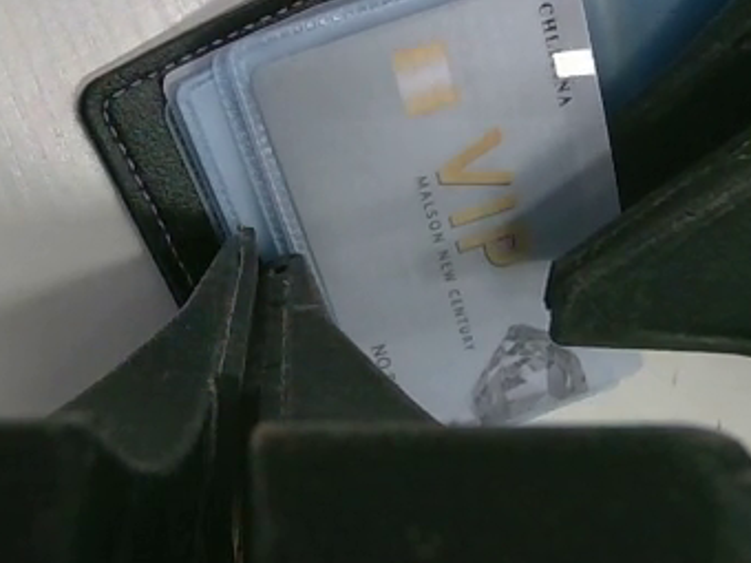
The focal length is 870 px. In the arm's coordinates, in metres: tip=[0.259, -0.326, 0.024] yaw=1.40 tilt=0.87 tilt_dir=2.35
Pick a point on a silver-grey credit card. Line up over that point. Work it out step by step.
Silver-grey credit card: pixel (442, 153)
Going straight down, the gripper lands at: (252, 262)
Offset right in the picture ≈ 0.023 m
Offset up in the picture ≈ 0.021 m
Picture right, in the arm's axes = (cos(yaw), sin(yaw)) = (cos(1.40), sin(1.40)) = (0.170, 0.985)
Picture up, in the arm's axes = (-sin(yaw), cos(yaw)) = (-0.985, 0.170)
Move = offset right × picture right + offset up × picture up = 0.023 × (0.170, 0.985) + 0.021 × (-0.985, 0.170) = (-0.017, 0.026) m
Target = tip + move = (0.259, -0.326) + (-0.017, 0.026) = (0.242, -0.300) m
Length of the move = √((-0.017)² + 0.026²) = 0.031 m
Lined up to begin with (within 0.02 m)? 0.031 ≥ 0.02, so no
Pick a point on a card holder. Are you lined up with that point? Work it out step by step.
Card holder: pixel (138, 137)
Going straight down, the gripper lands at: (252, 262)
Offset right in the picture ≈ -0.022 m
Offset up in the picture ≈ 0.025 m
Picture right, in the arm's axes = (cos(yaw), sin(yaw)) = (cos(1.40), sin(1.40)) = (0.170, 0.985)
Picture up, in the arm's axes = (-sin(yaw), cos(yaw)) = (-0.985, 0.170)
Move = offset right × picture right + offset up × picture up = -0.022 × (0.170, 0.985) + 0.025 × (-0.985, 0.170) = (-0.028, -0.017) m
Target = tip + move = (0.259, -0.326) + (-0.028, -0.017) = (0.231, -0.343) m
Length of the move = √((-0.028)² + (-0.017)²) = 0.033 m
Lined up (within 0.02 m)? 0.033 ≥ 0.02, so no
